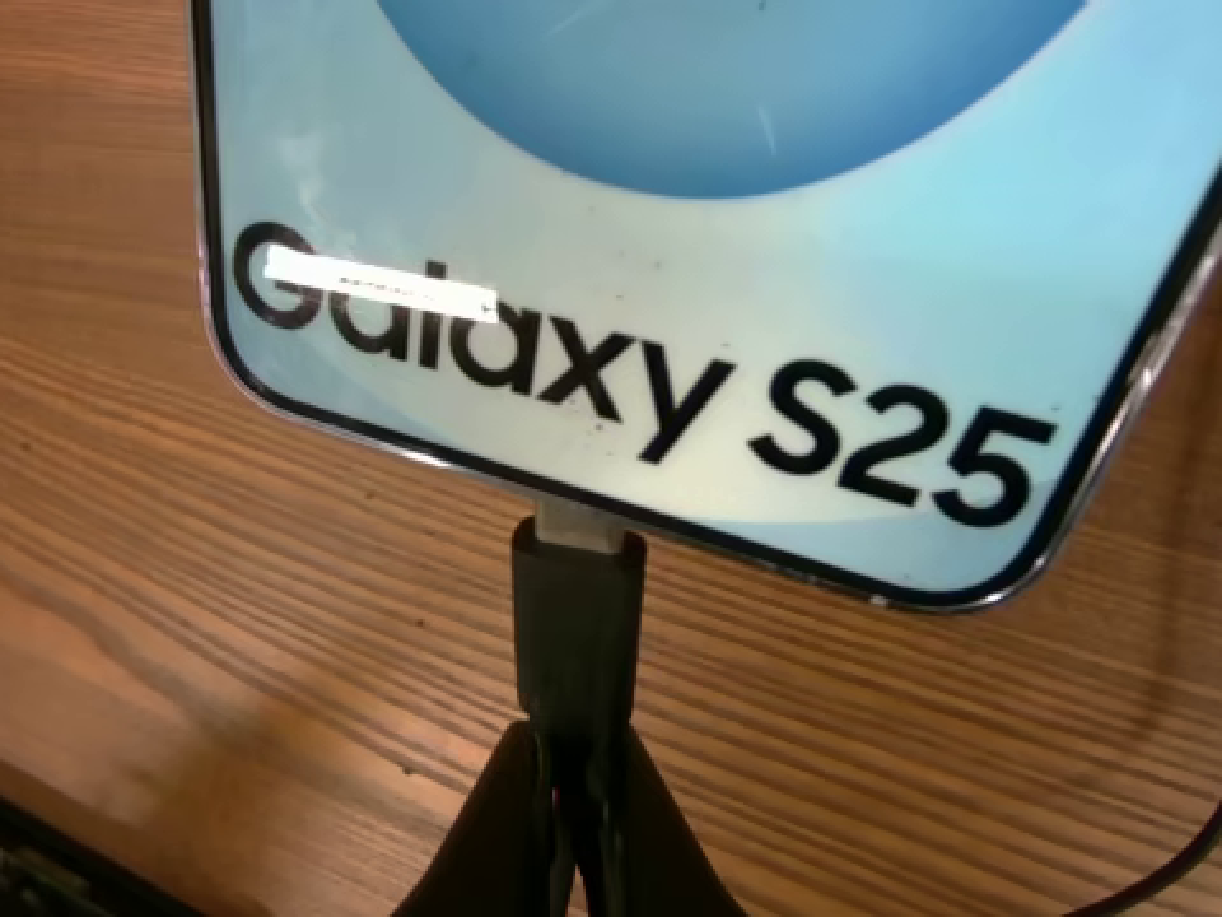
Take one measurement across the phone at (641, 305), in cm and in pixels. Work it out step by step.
True size ≈ 7.0 cm
Opposite edges: (207, 305), (1190, 305)
Size in pixels = 1190 - 207 = 983 px
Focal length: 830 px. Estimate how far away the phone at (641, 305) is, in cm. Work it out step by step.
Depth = focal length * true size / size in pixels = 830 * 7.0 / 983 = 5.9 cm
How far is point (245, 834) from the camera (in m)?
0.362
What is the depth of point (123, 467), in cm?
37.6
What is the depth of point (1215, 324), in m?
0.224
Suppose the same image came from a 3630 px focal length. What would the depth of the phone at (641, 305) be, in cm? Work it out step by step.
Depth = focal length * true size / size in pixels = 3630 * 7.0 / 983 = 25.8 cm
